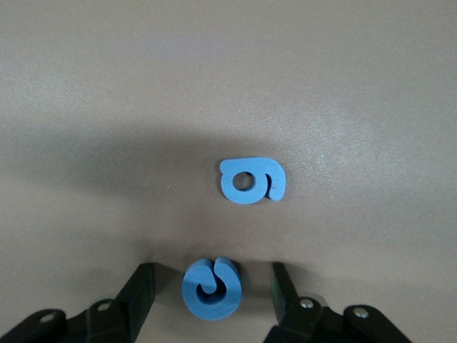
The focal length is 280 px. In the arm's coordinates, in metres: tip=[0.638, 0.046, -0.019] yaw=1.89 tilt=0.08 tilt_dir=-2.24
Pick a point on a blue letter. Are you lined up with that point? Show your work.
Blue letter: at (211, 288)
Going straight down, the gripper lands at: (211, 273)
Offset right in the image ≈ 0.002 m
Offset up in the image ≈ 0.000 m
Image right, in the arm's axes = (cos(yaw), sin(yaw)) = (cos(1.89), sin(1.89)) = (-0.314, 0.949)
Image up, in the arm's axes = (-sin(yaw), cos(yaw)) = (-0.949, -0.314)
Move = offset right × image right + offset up × image up = 0.002 × (-0.314, 0.949) + 0.000 × (-0.949, -0.314) = (-0.001, 0.002) m
Target = tip + move = (0.638, 0.046) + (-0.001, 0.002) = (0.637, 0.048) m
Distance to move = √((-0.001)² + 0.002²) = 0.002 m
Lined up (within 0.02 m)? 0.002 < 0.02, so yes
